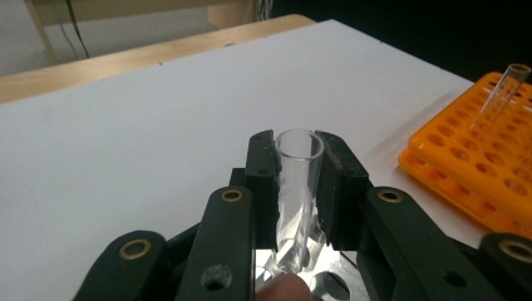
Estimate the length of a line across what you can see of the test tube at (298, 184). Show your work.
True size ≈ 5.1 cm
Opposite edges: (297, 271), (299, 129)
Size in the image = √((299 − 297)² + (271 − 129)²) = 142 px
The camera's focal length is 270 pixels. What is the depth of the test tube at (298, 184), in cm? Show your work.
Distance = focal length × true size ÷ size in the image = 270 × 5.1 ÷ 142 = 9.7 cm
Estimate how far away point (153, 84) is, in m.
0.349
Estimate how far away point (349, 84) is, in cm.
39.9
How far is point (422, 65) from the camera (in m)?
0.476
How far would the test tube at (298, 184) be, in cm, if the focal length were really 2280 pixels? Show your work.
Distance = focal length × true size ÷ size in the image = 2280 × 5.1 ÷ 142 = 81.9 cm
